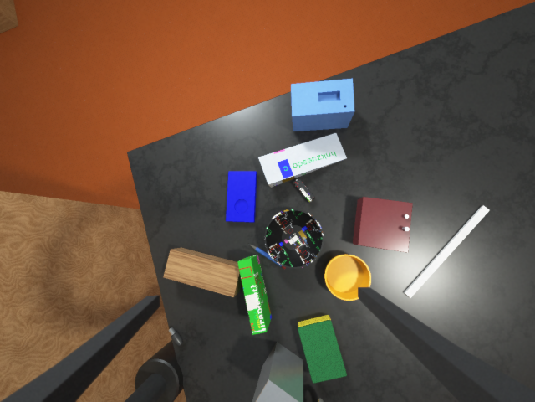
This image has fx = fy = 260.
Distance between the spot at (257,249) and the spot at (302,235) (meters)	0.091 m
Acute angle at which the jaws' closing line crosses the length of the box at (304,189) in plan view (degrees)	54 degrees
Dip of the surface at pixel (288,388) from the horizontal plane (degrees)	89 degrees
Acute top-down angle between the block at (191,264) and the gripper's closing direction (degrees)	15 degrees
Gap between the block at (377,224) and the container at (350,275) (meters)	0.019 m
